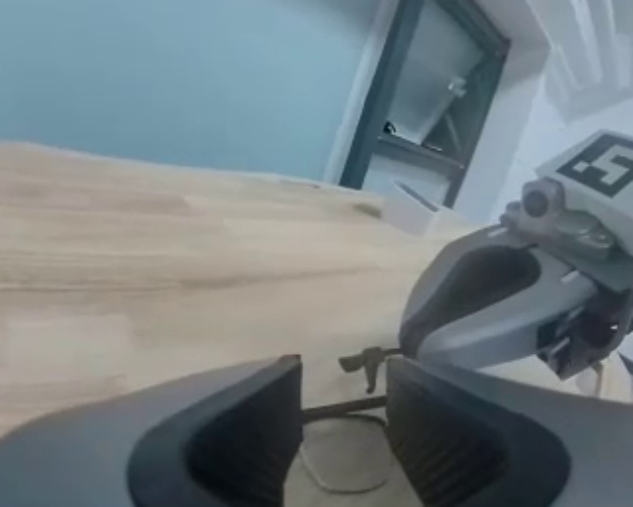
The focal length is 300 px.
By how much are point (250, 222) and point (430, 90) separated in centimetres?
172.7

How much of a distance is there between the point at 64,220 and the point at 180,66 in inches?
29.91

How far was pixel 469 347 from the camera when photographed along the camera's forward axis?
130 mm

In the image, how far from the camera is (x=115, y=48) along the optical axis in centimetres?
65.2

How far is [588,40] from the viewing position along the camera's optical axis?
1205 millimetres

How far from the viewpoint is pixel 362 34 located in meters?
1.02

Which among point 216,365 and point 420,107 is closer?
point 216,365

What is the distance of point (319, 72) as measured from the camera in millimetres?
1024

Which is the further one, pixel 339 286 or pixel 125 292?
pixel 339 286

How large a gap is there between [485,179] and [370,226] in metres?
1.51

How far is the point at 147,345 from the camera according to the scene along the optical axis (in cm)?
18.1

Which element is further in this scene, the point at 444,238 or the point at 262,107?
the point at 262,107

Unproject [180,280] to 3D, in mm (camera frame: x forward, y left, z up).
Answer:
(253, 118, -25)

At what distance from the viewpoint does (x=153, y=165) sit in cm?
52.4

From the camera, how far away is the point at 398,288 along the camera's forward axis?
364mm

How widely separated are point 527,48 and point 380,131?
125.9 centimetres

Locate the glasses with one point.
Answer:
[345, 458]

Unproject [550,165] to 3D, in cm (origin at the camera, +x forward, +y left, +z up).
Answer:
(16.4, -16.1, 5.7)
